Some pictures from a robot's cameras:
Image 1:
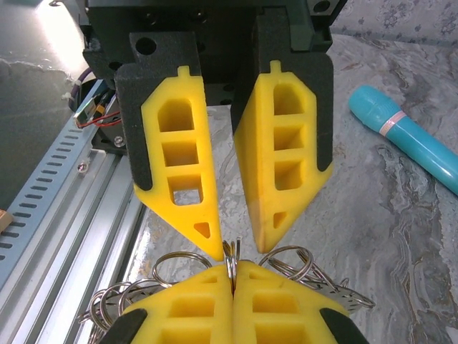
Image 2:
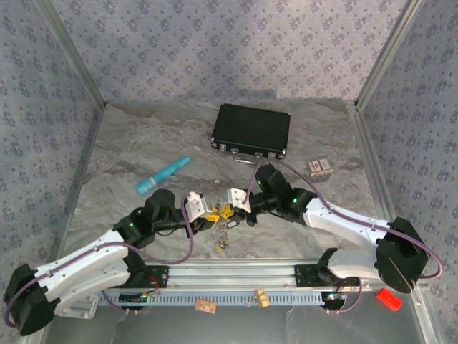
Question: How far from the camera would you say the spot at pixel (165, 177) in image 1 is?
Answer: 8.7 cm.

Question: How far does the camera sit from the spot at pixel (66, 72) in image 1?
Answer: 42.1 cm.

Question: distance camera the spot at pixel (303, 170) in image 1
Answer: 9.6 cm.

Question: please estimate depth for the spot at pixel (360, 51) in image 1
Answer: 51.5 cm.

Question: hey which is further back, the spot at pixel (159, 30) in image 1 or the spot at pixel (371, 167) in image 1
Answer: The spot at pixel (371, 167) in image 1.

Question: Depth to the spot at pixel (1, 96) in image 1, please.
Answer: 38.2 cm.

